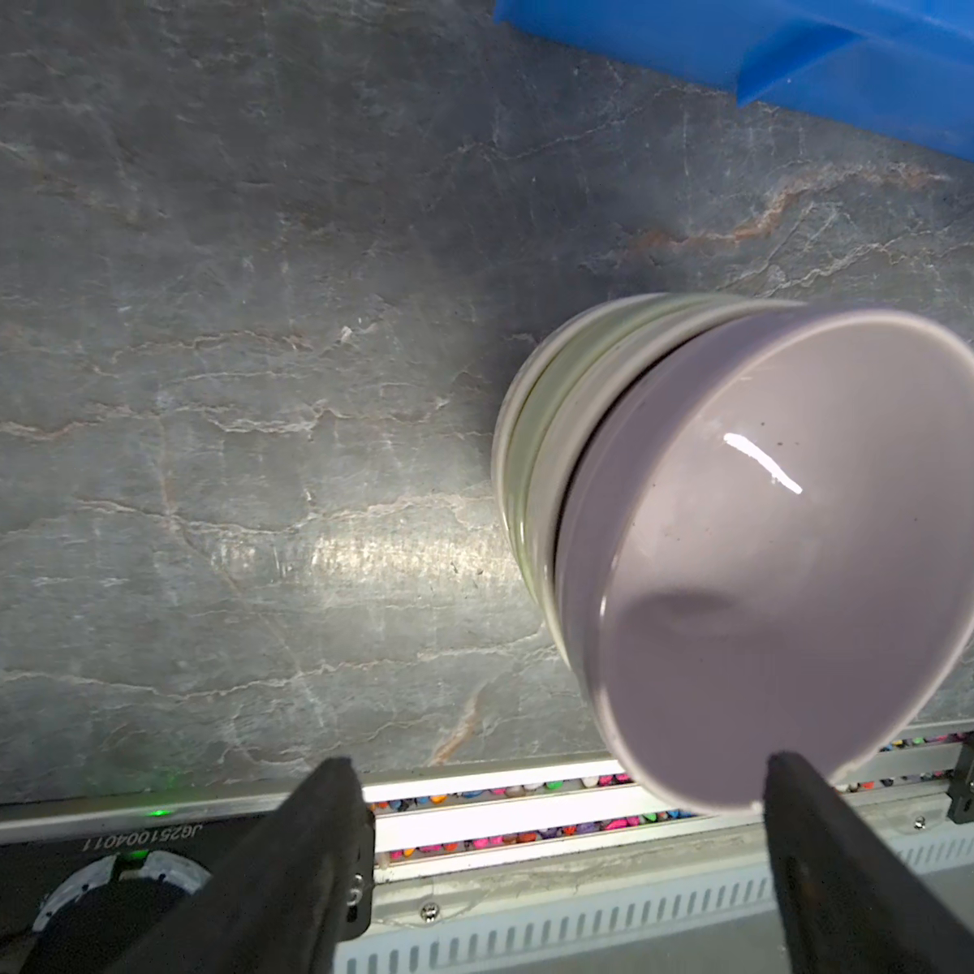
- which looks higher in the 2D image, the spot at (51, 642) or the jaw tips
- In the 2D image, the spot at (51, 642) appears higher than the jaw tips.
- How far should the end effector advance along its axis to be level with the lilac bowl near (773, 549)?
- Looks like 9.1 centimeters.
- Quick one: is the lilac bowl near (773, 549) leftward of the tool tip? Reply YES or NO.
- NO.
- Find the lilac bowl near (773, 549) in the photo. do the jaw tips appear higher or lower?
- In the photo, the jaw tips appear lower than the lilac bowl near (773, 549).
